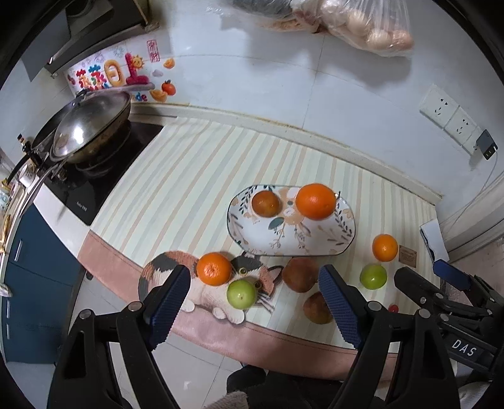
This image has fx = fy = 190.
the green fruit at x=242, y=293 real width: 5.1 centimetres
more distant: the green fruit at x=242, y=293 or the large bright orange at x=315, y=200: The large bright orange
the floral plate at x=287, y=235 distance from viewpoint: 39.7 centimetres
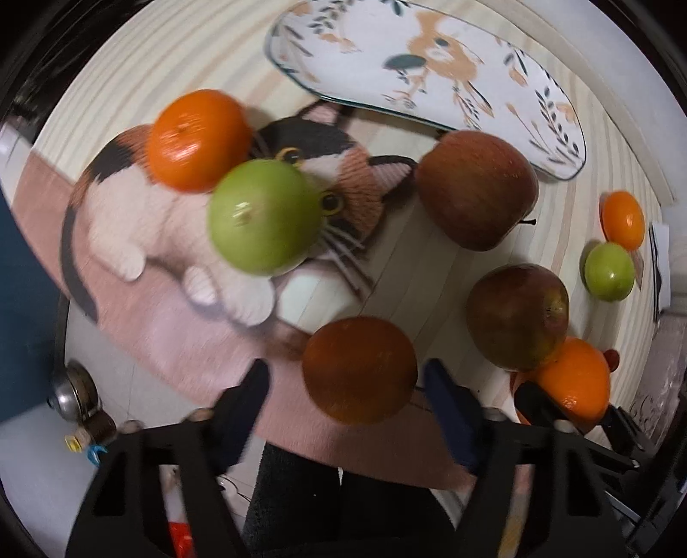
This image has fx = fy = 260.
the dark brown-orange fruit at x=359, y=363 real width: 5.0 centimetres
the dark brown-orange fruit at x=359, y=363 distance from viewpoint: 10.3 centimetres
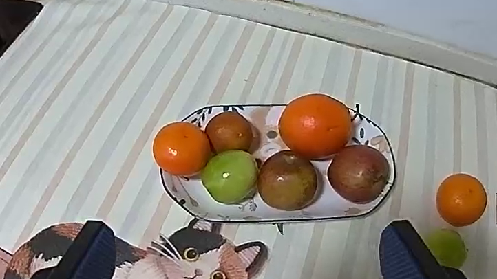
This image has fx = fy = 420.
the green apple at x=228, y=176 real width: 5.8 centimetres
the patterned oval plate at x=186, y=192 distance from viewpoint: 47.5 centimetres
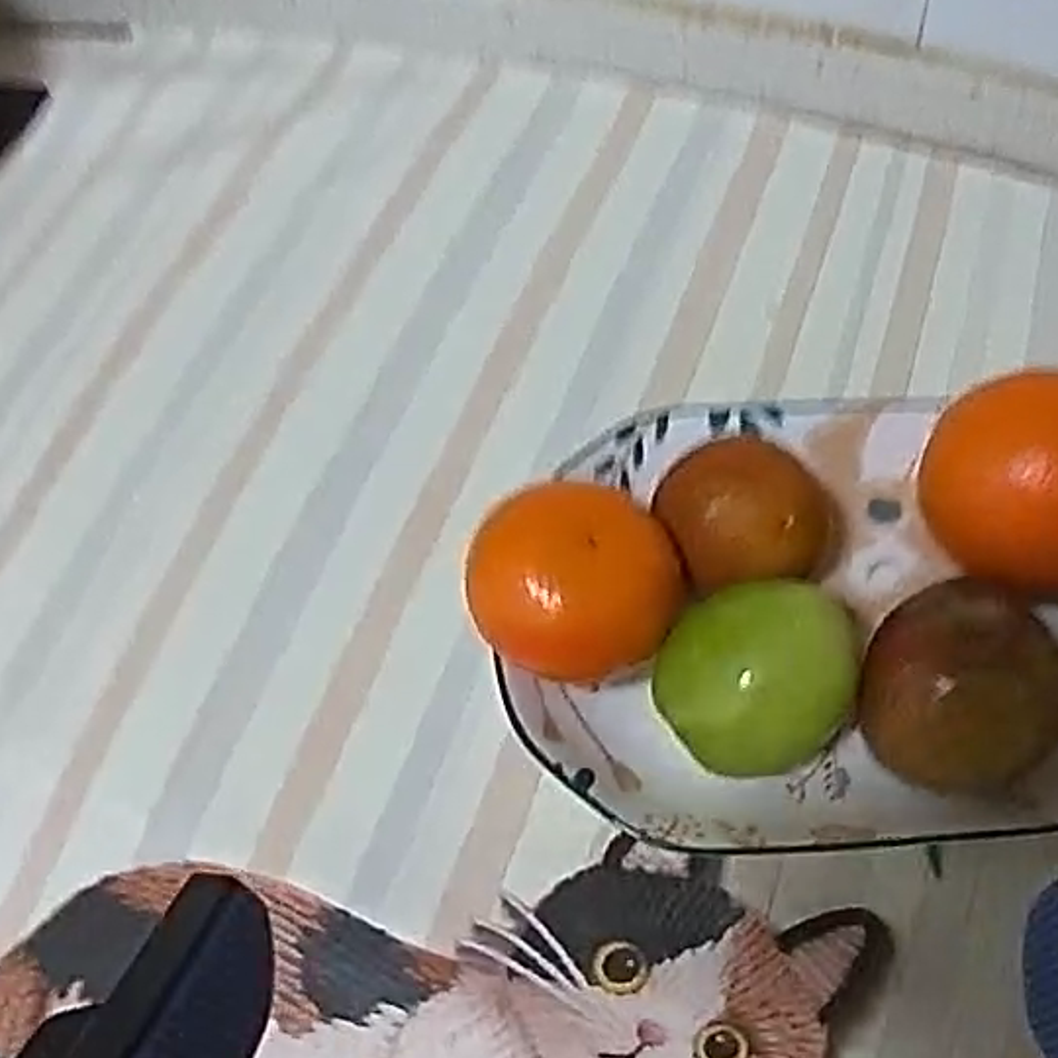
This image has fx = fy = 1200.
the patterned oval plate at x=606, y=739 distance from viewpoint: 37.3 centimetres
